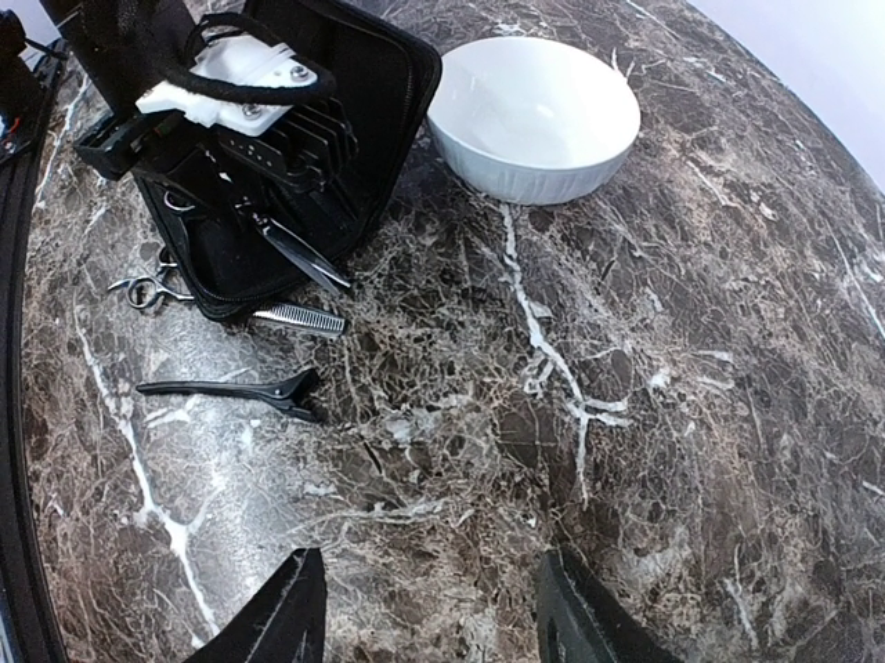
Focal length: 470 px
Prompt: Estimate the left/right move needed to align the gripper with the white bowl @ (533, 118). Measure in cm. No need to be exact. Count right as positive.
Response: 6

Prompt: What's the image-vertical offset of the black case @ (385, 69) from the gripper's line in the wrist camera, in cm? No need to be exact. Count up as positive.
Response: 12

Prompt: If I wanted my jaws lined up with the toothed silver blade, how far would I slide sideways, in cm? No need to be exact. Count right as positive.
Response: -6

Prompt: Along the approach direction, how far is the silver scissors @ (145, 290) past the fingertips, in cm? No need to be exact.
Response: 19

Prompt: Looking at the image, is the silver scissors @ (145, 290) situated on the gripper's left or right?
Response: left

Prompt: My camera shows the white bowl; should I move up or down in this frame to point straight at it?
Response: up

Prompt: Suppose you drive the end effector forward by 30 centimeters. Would you still come up short of the white bowl? (Y/N)
Response: N

